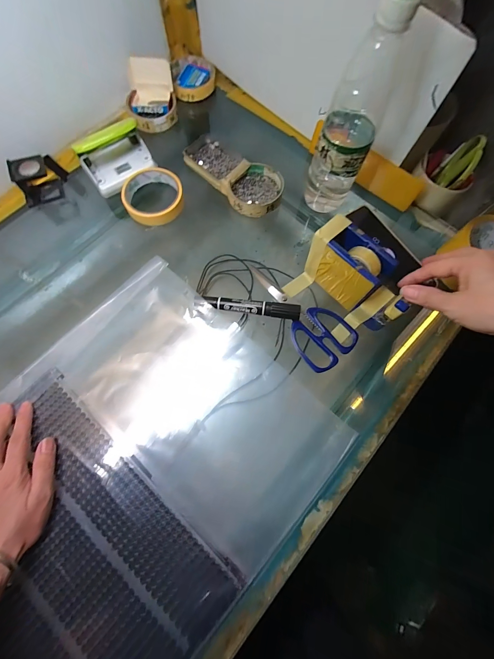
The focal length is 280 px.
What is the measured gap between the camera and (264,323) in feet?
1.830

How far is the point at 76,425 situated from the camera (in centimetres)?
34.0

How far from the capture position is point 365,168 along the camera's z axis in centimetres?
47.5

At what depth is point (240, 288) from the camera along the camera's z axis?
57.3 centimetres

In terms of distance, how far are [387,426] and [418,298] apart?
16.3cm

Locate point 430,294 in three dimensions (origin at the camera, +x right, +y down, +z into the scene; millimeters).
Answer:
(185, -35, 280)

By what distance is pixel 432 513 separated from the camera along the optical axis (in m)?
0.980

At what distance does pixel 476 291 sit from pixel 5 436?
50.6 centimetres

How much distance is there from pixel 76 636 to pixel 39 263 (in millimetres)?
586

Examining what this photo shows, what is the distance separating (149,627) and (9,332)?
60.3cm

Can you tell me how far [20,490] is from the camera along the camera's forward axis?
0.962 ft

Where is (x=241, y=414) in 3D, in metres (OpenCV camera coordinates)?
(-0.010, 0.147, 0.483)

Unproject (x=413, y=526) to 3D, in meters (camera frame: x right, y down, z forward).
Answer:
(0.598, 0.708, 1.001)

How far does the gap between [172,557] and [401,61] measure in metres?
0.594

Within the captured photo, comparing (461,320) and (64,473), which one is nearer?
(461,320)

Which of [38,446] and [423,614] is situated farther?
[423,614]

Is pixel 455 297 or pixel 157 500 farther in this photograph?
pixel 157 500

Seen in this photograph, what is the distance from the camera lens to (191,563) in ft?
0.977

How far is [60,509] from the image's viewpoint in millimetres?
314

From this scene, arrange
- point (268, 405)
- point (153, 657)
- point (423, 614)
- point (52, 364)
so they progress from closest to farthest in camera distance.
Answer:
point (153, 657), point (52, 364), point (268, 405), point (423, 614)

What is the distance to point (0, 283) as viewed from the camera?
527 mm

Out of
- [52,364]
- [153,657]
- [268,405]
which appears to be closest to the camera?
[153,657]

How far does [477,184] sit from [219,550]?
626 mm
